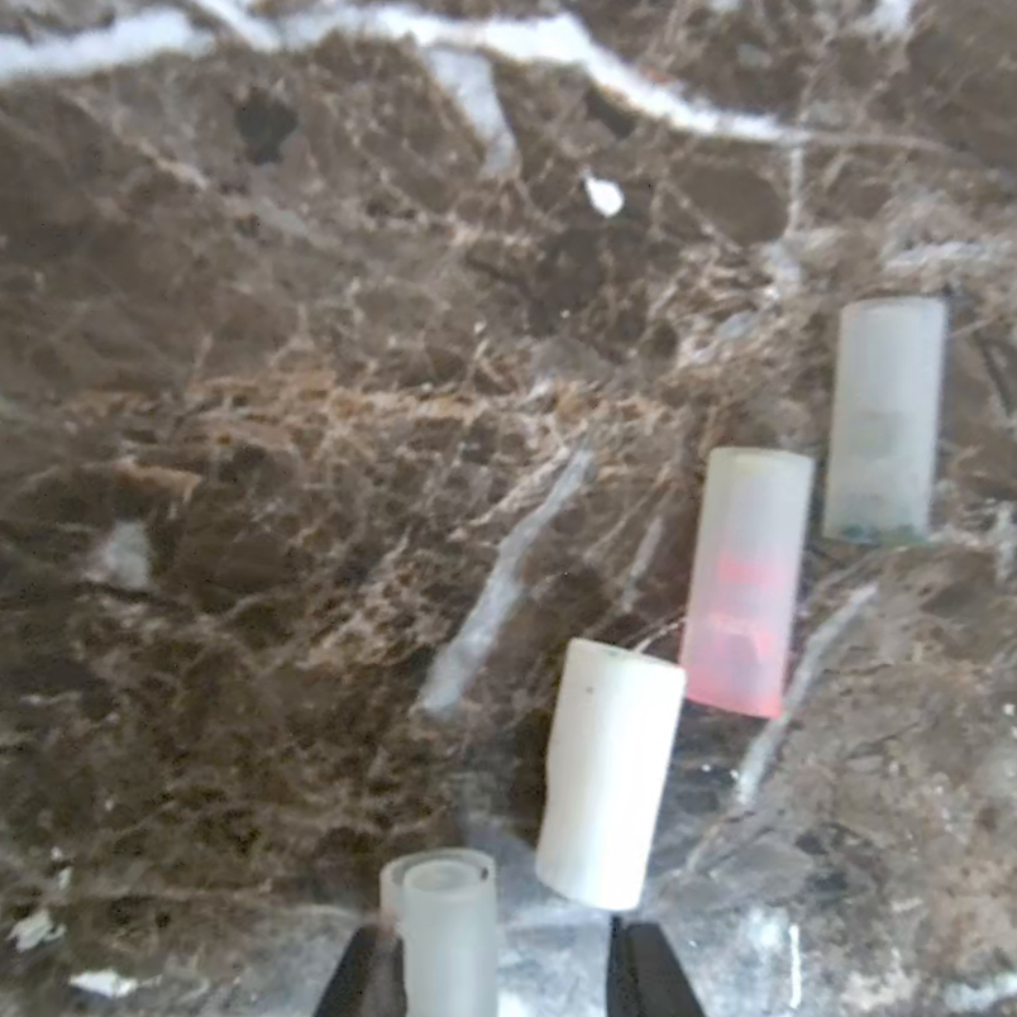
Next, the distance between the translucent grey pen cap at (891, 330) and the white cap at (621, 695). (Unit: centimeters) 6.9 cm
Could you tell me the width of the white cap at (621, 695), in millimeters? 16 mm
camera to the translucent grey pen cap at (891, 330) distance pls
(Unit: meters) 0.133 m
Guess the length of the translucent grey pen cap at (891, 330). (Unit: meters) 0.036 m
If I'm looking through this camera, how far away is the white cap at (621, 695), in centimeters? 11.5 cm
